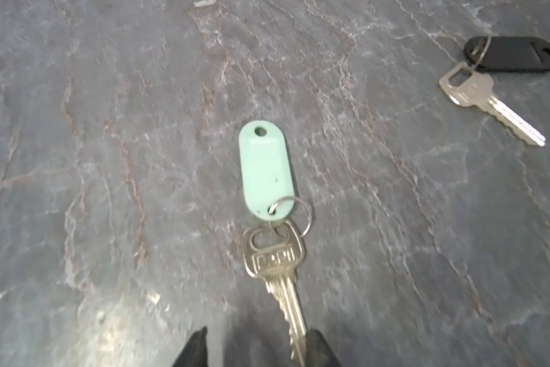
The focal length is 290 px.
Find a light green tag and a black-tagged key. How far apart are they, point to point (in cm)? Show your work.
Light green tag: pixel (264, 156), depth ≈ 13.3 cm
Black-tagged key: pixel (514, 53), depth ≈ 15.2 cm
Difference across the image ≈ 14.3 cm
Depth difference = 15.2 - 13.3 = 1.9 cm
Straight-line distance = √(difference across the image² + depth difference²) = √(14.3² + 1.9²) = 14.4 cm
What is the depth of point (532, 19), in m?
0.16
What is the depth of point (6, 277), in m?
0.12
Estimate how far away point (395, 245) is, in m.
0.12
